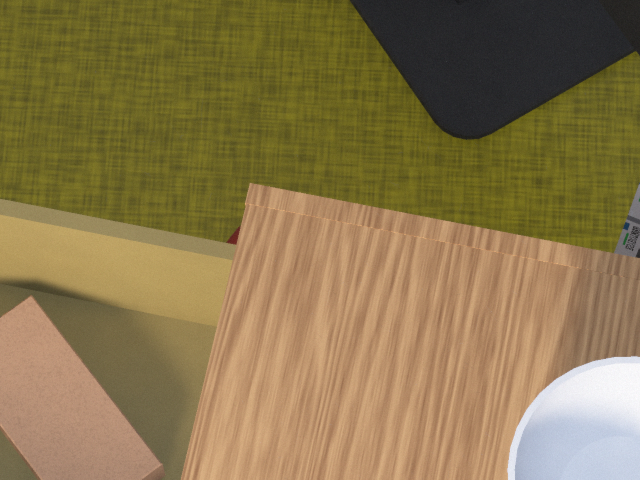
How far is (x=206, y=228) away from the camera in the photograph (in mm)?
1326

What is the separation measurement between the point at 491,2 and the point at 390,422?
1.551 ft

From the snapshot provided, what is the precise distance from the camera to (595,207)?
1.331m

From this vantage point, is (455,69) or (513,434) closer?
(513,434)

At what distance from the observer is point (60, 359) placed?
110.2 centimetres

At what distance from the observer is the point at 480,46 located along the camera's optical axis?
1.359 m

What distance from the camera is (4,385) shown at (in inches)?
43.17

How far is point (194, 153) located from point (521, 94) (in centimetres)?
20.7

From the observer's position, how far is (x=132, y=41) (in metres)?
1.371

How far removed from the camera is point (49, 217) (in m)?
1.041

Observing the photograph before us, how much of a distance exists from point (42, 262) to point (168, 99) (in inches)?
11.16

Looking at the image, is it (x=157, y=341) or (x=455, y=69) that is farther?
(x=455, y=69)

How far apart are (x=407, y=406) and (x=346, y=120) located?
0.412 meters

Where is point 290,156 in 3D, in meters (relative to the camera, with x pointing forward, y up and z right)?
(1.343, 0.052, -0.018)

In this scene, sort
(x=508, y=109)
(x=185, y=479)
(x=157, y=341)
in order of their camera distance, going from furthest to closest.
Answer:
(x=508, y=109) → (x=157, y=341) → (x=185, y=479)

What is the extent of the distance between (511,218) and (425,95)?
0.094 m

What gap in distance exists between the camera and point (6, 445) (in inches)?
43.72

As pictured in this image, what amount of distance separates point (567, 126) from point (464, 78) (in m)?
0.071

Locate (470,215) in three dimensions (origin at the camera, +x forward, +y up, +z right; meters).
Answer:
(1.329, 0.015, 0.092)

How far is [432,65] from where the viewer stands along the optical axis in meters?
1.354

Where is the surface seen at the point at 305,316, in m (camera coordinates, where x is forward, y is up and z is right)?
(0.983, -0.035, -0.007)

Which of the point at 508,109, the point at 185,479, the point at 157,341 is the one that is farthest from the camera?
the point at 508,109

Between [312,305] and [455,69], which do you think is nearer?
[312,305]
